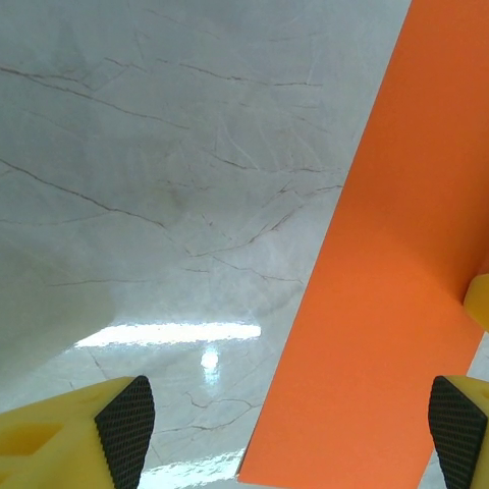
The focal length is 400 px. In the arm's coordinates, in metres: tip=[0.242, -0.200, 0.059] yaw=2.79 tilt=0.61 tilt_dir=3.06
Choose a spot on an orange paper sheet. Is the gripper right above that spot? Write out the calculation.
Orange paper sheet: at (481, 91)
Spot straight below the gripper: (213, 323)
Gap right in the image ~ 0.119 m
Gap up in the image ~ 0.073 m
Image right, in the arm's axes = (cos(yaw), sin(yaw)) = (cos(2.79), sin(2.79)) = (-0.939, 0.344)
Image up, in the arm's axes = (-sin(yaw), cos(yaw)) = (-0.344, -0.939)
Move = gap right * image right + gap up * image up = 0.119 * (-0.939, 0.344) + 0.073 * (-0.344, -0.939) = (-0.137, -0.028) m
New position = tip + move = (0.242, -0.200) + (-0.137, -0.028) = (0.105, -0.228) m
Length of the move = sqrt((-0.137)**2 + (-0.028)**2) = 0.140 m
Lined up (within 0.02 m)? 0.140 >= 0.02, so no
